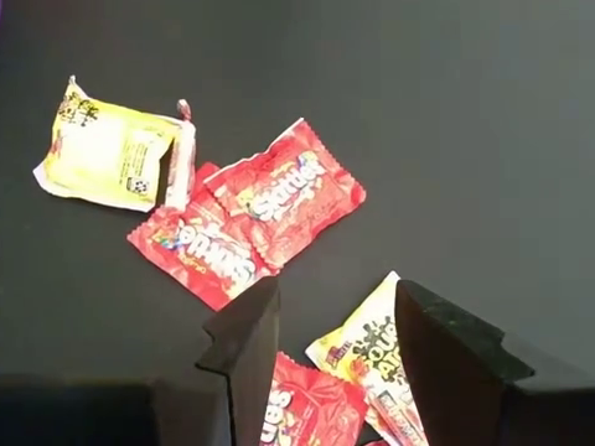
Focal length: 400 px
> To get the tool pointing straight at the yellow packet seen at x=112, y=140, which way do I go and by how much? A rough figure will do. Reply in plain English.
For the TCP to aim directly at the yellow packet seen at x=112, y=140, the required in-plane correction is 0.13m left and 0.02m up.
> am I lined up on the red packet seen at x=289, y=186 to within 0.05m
yes
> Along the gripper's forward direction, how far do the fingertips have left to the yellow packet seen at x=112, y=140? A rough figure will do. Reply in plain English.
The forward offset of the yellow packet seen at x=112, y=140 from the gripper's fingertips along the gripper's pointing direction is 0.15m.
